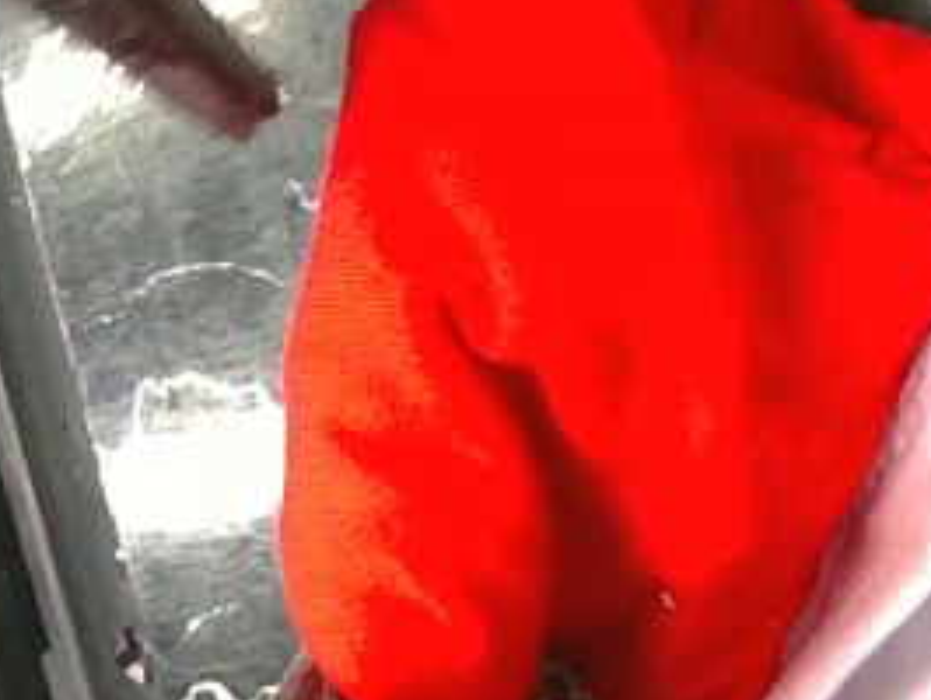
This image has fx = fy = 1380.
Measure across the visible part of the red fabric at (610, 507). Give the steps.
Real size ≈ 5.1 cm
Edges: (284, 374), (806, 587)
Size in pixels = √((806 − 284)² + (587 − 374)²) = 564 px
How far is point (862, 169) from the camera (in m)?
0.119
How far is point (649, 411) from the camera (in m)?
0.116
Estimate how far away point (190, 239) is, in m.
0.195
